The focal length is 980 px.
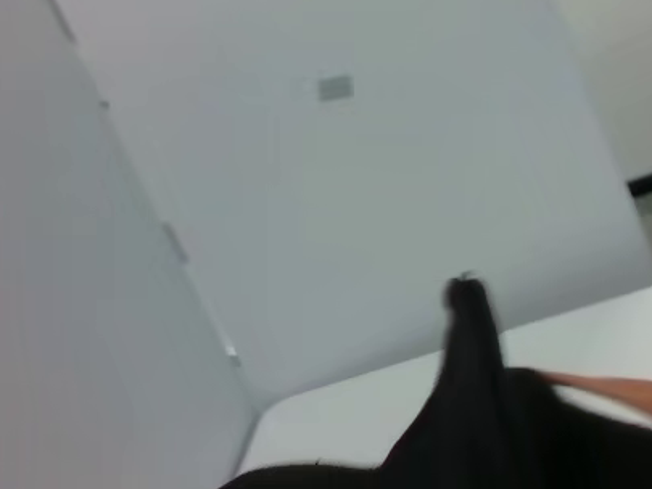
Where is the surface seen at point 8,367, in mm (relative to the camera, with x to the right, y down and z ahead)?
(-209, 81, 647)

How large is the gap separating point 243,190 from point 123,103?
0.137 meters

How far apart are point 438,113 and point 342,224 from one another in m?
0.138

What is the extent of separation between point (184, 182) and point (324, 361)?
224mm

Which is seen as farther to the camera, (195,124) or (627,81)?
(627,81)

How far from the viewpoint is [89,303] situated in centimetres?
76.9

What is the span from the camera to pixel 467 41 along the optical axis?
842 millimetres

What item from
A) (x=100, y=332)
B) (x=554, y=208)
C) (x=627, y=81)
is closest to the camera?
(x=100, y=332)

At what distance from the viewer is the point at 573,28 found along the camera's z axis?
2.557 metres

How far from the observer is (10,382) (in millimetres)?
645

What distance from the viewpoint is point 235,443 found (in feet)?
3.096

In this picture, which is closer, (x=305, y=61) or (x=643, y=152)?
(x=305, y=61)

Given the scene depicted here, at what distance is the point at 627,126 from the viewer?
106.50 inches

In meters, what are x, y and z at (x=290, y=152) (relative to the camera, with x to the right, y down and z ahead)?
(-0.032, -0.085, 0.896)

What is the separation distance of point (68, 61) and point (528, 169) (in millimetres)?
418

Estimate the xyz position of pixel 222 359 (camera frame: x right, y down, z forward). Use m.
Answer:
(-0.101, 0.113, 0.968)

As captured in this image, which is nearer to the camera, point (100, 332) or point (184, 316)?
point (100, 332)

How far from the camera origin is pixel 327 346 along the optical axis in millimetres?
966

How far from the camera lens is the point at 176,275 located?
927mm

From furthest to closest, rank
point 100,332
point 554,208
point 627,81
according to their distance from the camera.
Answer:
point 627,81 > point 554,208 > point 100,332

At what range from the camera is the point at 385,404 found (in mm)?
883

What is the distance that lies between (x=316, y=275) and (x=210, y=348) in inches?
4.90

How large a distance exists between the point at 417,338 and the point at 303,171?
0.646ft
